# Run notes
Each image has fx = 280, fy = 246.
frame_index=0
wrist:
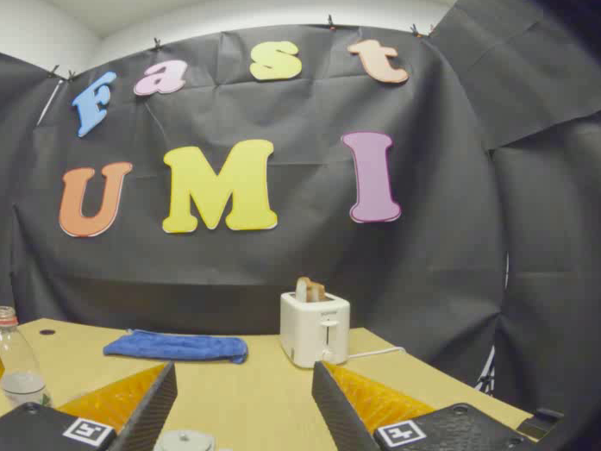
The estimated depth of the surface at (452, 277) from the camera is 73.1 cm.
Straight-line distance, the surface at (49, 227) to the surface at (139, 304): 53.2 cm.
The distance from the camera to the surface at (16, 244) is 66.0 cm.
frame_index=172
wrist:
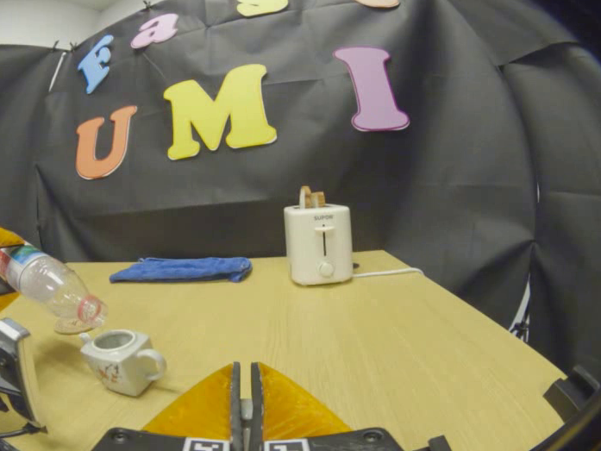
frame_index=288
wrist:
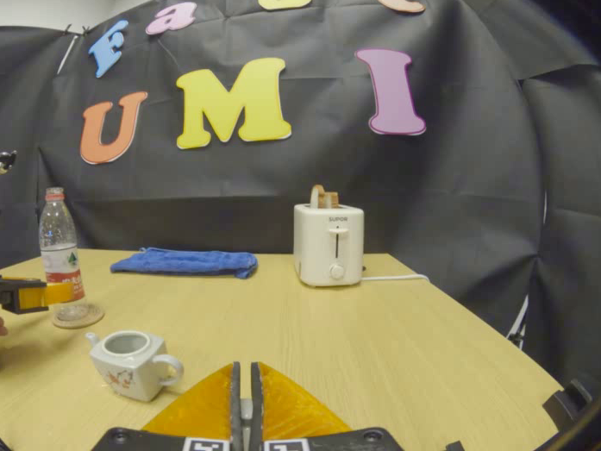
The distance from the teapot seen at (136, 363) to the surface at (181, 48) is 109.0 cm.
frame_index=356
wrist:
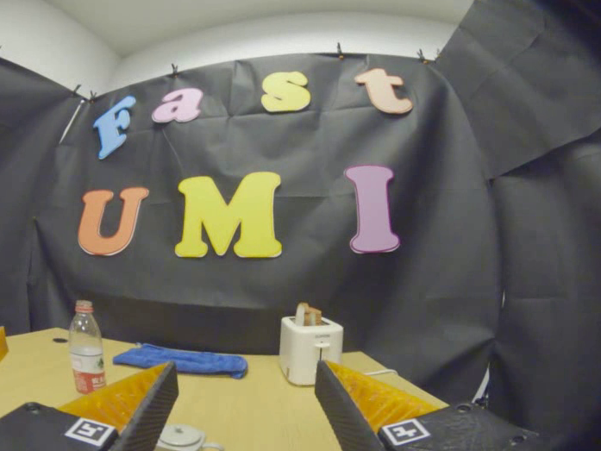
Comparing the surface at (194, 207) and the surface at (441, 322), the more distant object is the surface at (194, 207).
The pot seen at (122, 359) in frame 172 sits 16.8 cm from the camera.
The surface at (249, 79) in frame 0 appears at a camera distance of 89.2 cm.
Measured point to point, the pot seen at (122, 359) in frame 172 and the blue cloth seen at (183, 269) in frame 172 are 46.5 cm apart.
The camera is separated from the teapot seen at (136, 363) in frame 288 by 16.1 cm.
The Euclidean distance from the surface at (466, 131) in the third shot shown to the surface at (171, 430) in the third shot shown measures 84.6 cm.
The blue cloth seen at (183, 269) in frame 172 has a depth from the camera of 61.2 cm.
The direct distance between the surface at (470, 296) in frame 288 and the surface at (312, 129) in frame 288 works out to 68.6 cm.
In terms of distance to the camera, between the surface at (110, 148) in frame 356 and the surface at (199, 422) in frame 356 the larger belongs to the surface at (110, 148) in frame 356.
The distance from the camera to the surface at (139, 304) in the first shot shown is 71.3 cm.
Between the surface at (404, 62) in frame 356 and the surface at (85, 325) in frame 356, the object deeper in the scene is the surface at (404, 62) in frame 356.
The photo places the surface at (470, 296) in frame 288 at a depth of 65.7 cm.
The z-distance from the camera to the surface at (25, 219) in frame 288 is 73.7 cm.
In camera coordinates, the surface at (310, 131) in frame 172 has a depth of 70.4 cm.
